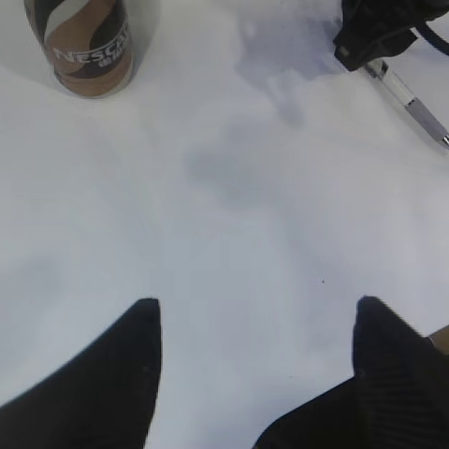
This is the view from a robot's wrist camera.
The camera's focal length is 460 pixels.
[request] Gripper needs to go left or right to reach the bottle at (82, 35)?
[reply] left
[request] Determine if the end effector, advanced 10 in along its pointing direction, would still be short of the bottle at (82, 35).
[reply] no
